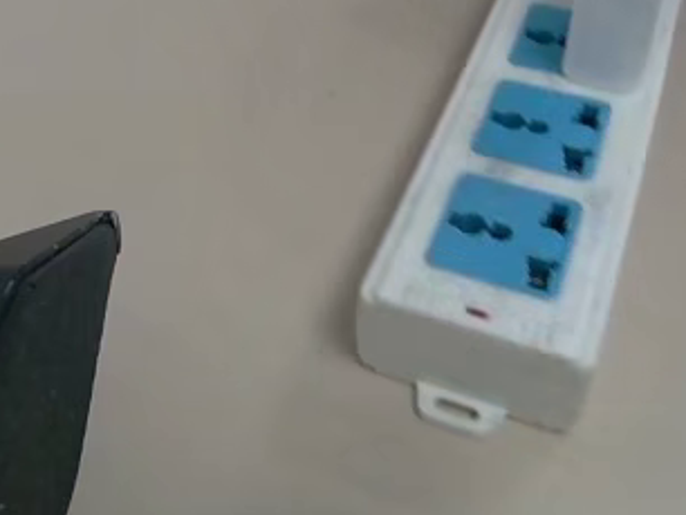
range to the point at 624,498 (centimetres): 21.7
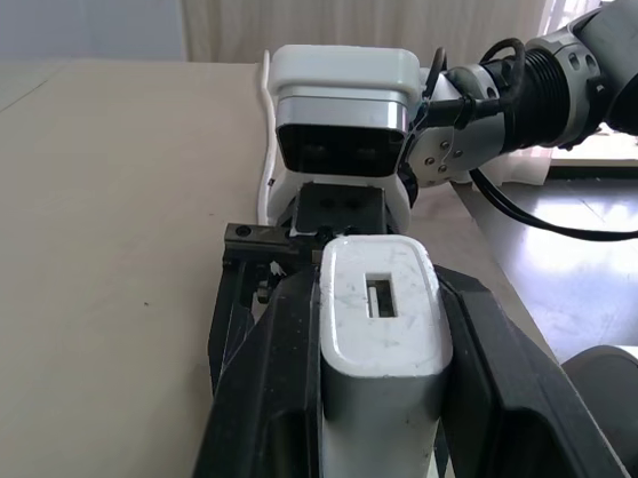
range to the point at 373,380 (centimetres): 6.9
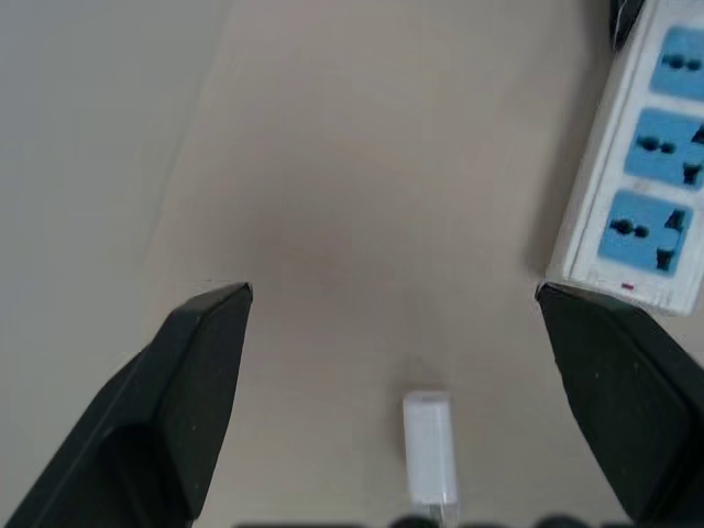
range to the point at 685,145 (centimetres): 17.5
